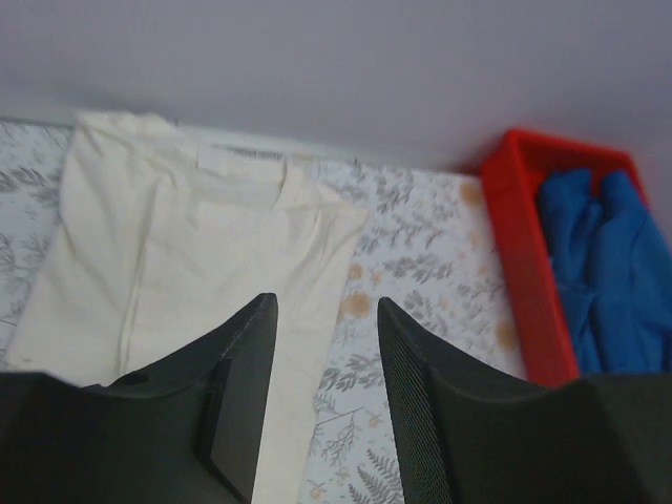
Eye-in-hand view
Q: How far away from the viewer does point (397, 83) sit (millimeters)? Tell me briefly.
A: The distance between the lens and point (397, 83) is 422 mm.
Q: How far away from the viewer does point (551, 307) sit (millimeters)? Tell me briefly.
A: The distance between the lens and point (551, 307) is 483 mm.
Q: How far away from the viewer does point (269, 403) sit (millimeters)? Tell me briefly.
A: The distance between the lens and point (269, 403) is 385 mm.
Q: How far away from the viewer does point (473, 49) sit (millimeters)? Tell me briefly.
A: The distance between the lens and point (473, 49) is 387 mm.
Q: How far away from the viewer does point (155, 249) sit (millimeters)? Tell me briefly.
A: The distance between the lens and point (155, 249) is 382 mm.
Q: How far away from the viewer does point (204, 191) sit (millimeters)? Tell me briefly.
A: The distance between the lens and point (204, 191) is 419 mm.
